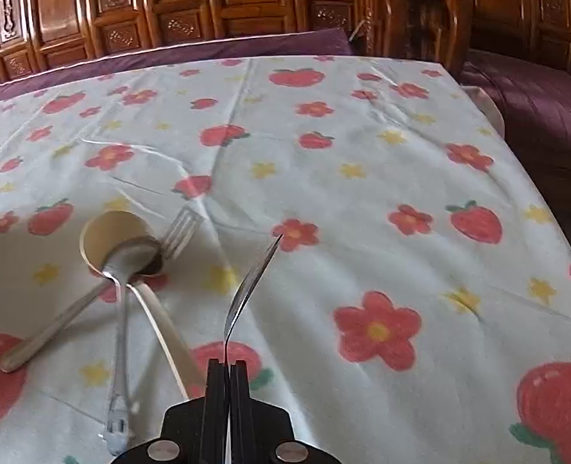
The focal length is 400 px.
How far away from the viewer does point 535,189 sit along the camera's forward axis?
34.2 cm

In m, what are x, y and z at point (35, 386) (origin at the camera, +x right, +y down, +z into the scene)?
(-0.156, 0.095, 0.199)

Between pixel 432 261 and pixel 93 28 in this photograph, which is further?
pixel 93 28

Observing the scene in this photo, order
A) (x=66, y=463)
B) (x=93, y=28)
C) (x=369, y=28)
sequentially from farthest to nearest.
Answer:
(x=93, y=28) → (x=369, y=28) → (x=66, y=463)

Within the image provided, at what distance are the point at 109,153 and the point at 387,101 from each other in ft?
1.122

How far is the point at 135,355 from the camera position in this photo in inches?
8.64

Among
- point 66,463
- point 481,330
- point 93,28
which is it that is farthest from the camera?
point 93,28

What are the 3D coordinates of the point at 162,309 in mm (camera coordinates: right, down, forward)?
(-72, 46, 223)

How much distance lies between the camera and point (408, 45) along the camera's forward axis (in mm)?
668

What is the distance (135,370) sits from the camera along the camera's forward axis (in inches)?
8.33

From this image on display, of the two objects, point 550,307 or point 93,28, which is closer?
point 550,307

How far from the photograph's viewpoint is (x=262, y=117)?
444mm

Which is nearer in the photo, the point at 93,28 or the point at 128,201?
the point at 128,201

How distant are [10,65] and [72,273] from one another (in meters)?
1.490

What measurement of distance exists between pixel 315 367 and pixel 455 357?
0.087 m

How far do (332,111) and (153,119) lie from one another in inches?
8.62

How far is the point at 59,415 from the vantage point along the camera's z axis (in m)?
0.186

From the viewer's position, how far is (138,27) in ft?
3.782

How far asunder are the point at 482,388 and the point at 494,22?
1298 mm

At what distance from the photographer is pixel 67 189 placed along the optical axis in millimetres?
361

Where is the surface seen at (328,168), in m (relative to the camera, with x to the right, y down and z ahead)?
(0.040, -0.058, 0.360)

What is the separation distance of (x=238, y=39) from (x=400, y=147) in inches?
35.94

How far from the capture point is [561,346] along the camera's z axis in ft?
0.700
